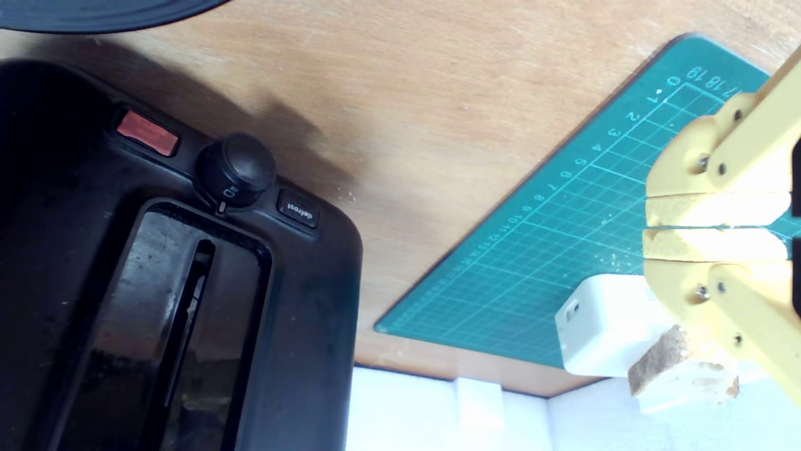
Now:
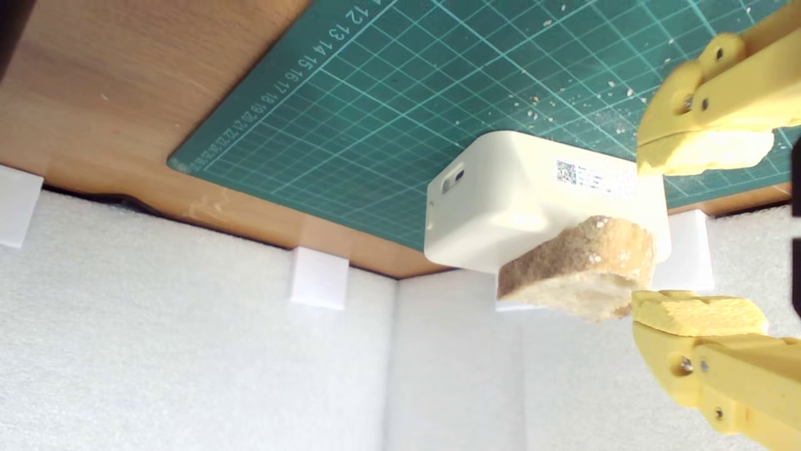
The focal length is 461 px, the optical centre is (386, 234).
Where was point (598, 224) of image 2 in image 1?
[680, 329]
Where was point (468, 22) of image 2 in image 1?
[557, 229]
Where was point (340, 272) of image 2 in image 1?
[496, 396]
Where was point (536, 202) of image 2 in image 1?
[635, 319]
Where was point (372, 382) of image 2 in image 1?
out of view
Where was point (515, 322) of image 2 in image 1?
[662, 421]
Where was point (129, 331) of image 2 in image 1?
out of view
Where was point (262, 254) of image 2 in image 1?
[432, 387]
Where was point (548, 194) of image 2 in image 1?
[643, 312]
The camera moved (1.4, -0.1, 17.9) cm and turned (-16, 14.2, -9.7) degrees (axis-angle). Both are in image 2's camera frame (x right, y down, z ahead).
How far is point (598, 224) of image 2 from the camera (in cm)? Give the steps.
Match in image 1: (680, 329)
Lens distortion: small
Corrected for the turn = (680, 329) rotated by (16, -14.2, 9.7) degrees = (526, 229)
Parallax in x = 526 − 598 = -72 px
Pixels from centre = 526 − 386 = 140 px
Depth = (focal length × move right − pixels from centre × move ahead) ÷ parallax = (461 × 1.4 − 140 × 17.9) ÷ (-72) = (645.4 − 2506) ÷ (-72) = -1860.6 ÷ (-72) = 25.8 cm
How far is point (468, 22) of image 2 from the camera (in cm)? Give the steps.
Match in image 1: (557, 229)
Lens distortion: small
Corrected for the turn = (557, 229) rotated by (16, -14.2, 9.7) degrees = (448, 120)
Parallax in y = 120 − 22 = 98 px
Pixels from centre = 120 − 234 = -114 px
Depth = (focal length × move down − pixels from centre × move ahead) ÷ parallax = (461 × (-0.1) − (-114) × 17.9) ÷ 98 = (-46.1 − (-2040.6)) ÷ 98 = 1994.5 ÷ 98 = 20.4 cm
